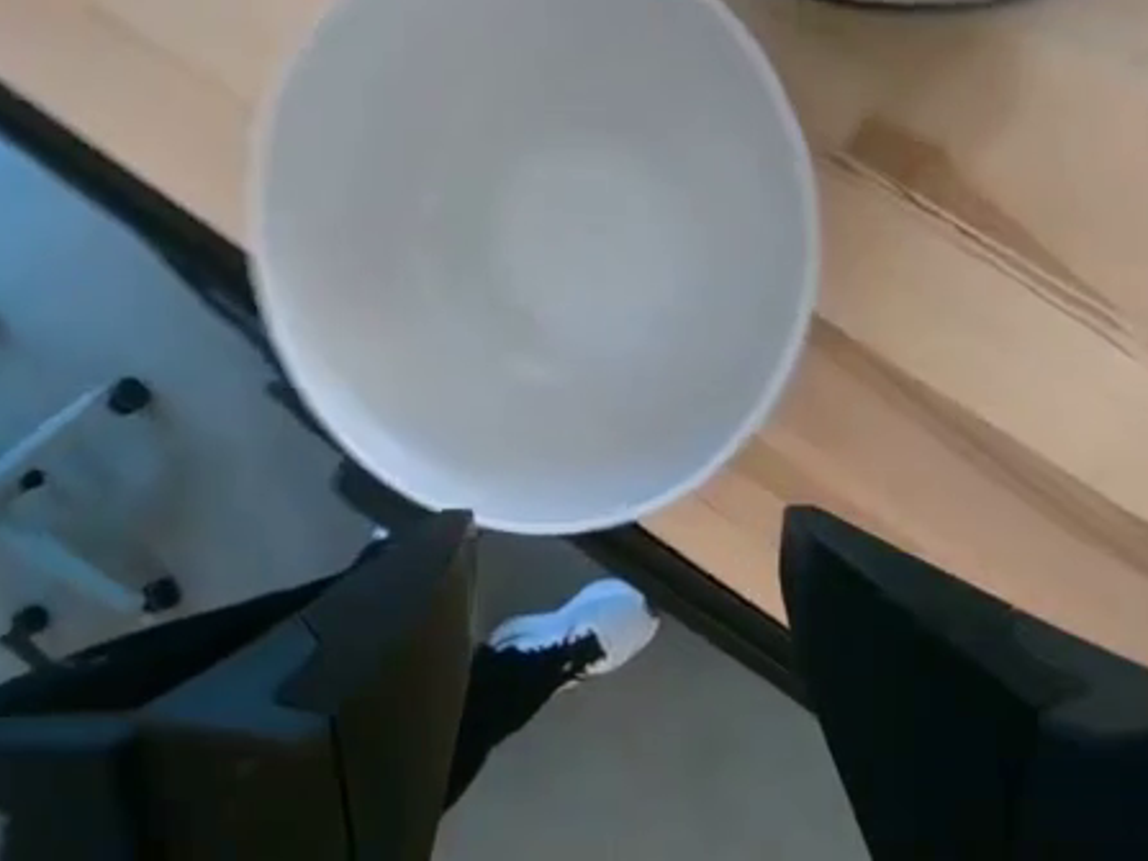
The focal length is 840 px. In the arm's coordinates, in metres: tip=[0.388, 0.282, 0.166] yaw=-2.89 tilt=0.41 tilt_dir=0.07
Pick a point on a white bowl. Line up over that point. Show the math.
White bowl: at (532, 232)
Where the gripper would land: (775, 367)
Gap right in the picture ≈ -0.092 m
Gap up in the picture ≈ 0.024 m
Picture right, in the arm's axes = (cos(yaw), sin(yaw)) = (cos(-2.89), sin(-2.89)) = (-0.969, -0.249)
Picture up, in the arm's axes = (-sin(yaw), cos(yaw)) = (0.249, -0.969)
Move = gap right * picture right + gap up * picture up = -0.092 * (-0.969, -0.249) + 0.024 * (0.249, -0.969) = (0.095, 0.000) m
Target = tip + move = (0.388, 0.282) + (0.095, 0.000) = (0.483, 0.282) m
Distance to move = sqrt(0.095^2 + 0.000^2) = 0.095 m
Lined up before the move (within 0.02 m)? 0.095 >= 0.02, so no
